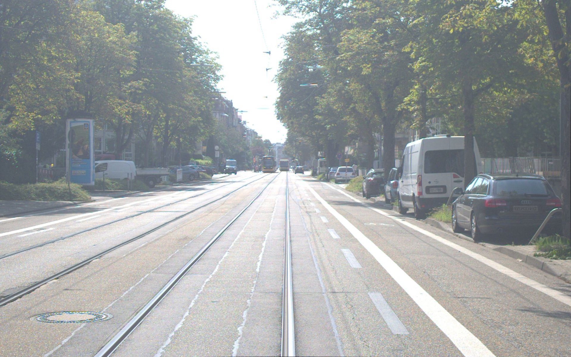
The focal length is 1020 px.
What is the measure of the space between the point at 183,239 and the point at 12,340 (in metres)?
11.4

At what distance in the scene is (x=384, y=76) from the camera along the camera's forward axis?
141ft

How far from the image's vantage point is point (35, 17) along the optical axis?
3969cm

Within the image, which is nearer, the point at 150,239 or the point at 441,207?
the point at 150,239

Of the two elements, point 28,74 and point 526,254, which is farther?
point 28,74

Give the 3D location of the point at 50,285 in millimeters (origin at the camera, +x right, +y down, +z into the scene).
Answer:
(-2948, 1383, 12880)

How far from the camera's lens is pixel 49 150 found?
64.4 m

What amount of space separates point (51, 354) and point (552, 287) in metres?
7.79

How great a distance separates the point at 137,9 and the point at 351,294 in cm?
6078

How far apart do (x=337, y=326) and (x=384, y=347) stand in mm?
1183

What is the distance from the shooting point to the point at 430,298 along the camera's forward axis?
11.7 metres

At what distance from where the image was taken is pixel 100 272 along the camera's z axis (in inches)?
555

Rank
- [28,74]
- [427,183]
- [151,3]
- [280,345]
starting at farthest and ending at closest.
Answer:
[151,3]
[28,74]
[427,183]
[280,345]

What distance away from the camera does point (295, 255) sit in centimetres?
1712

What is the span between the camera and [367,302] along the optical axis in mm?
11229

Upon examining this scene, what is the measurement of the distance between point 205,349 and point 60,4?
32.0 metres

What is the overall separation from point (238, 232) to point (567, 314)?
12.2 m

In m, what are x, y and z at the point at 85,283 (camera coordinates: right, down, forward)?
(-2.49, 1.35, 12.81)

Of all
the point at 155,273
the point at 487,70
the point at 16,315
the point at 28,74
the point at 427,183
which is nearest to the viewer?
the point at 16,315

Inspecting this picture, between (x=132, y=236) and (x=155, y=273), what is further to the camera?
(x=132, y=236)

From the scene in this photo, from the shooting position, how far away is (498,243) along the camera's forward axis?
21.1 m

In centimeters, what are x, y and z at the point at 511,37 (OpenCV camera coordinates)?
(582, -349, 2598)

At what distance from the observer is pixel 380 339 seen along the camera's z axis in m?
8.74
